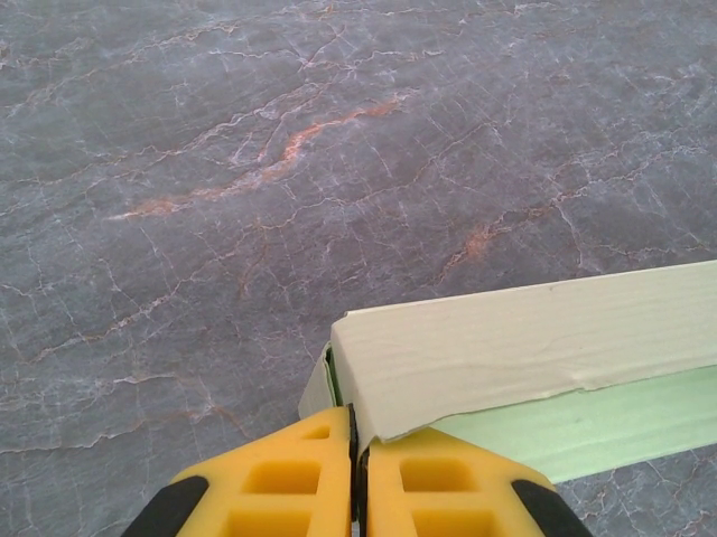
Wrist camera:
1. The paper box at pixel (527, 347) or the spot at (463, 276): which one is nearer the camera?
The paper box at pixel (527, 347).
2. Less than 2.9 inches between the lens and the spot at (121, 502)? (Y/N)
N.
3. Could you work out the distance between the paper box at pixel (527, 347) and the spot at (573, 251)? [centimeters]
17.9 centimeters.
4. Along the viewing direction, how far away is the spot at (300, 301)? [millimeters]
210 millimeters.
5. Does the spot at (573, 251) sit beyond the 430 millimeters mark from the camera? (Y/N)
N.
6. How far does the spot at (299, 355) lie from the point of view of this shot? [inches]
7.9 inches.
